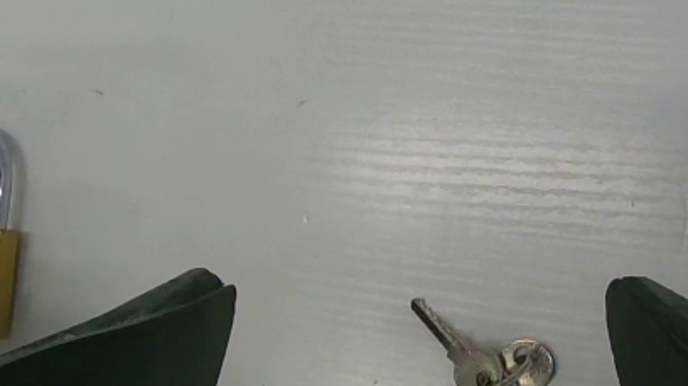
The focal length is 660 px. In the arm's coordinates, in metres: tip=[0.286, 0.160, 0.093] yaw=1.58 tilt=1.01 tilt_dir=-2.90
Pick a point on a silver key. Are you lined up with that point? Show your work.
Silver key: at (523, 353)
Spot straight below the gripper: (504, 281)
Offset right in the image ≈ 0.007 m
Offset up in the image ≈ -0.024 m
Image right, in the arm's axes = (cos(yaw), sin(yaw)) = (cos(1.58), sin(1.58)) = (-0.009, 1.000)
Image up, in the arm's axes = (-sin(yaw), cos(yaw)) = (-1.000, -0.009)
Move = offset right × image right + offset up × image up = 0.007 × (-0.009, 1.000) + (-0.024) × (-1.000, -0.009) = (0.024, 0.007) m
New position = tip + move = (0.286, 0.160) + (0.024, 0.007) = (0.310, 0.167) m
Length of the move = √(0.024² + 0.007²) = 0.025 m
Lined up (within 0.02 m)? 0.025 ≥ 0.02, so no
